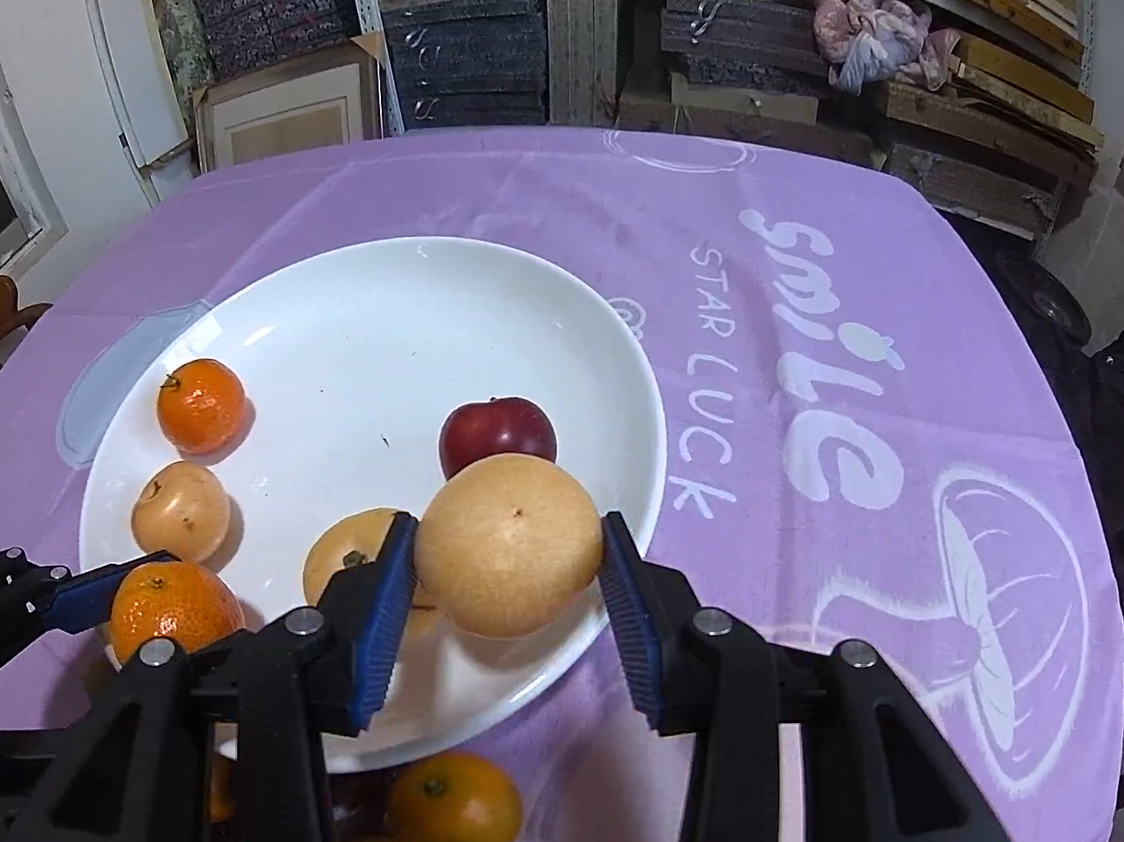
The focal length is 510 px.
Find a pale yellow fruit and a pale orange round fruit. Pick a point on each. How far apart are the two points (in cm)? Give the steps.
Pale yellow fruit: pixel (506, 548), depth ≈ 10.3 cm
Pale orange round fruit: pixel (178, 600), depth ≈ 11.8 cm
Difference in the image plane ≈ 10.0 cm
Depth difference = 11.8 − 10.3 = 1.5 cm
Straight-line distance = √(difference in the image plane² + depth difference²) = √(10.0² + 1.5²) = 10.1 cm
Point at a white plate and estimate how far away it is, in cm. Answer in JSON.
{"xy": [351, 348], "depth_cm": 25.8}
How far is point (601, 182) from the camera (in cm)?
37.5
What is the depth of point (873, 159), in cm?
84.5
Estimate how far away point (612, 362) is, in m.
0.198
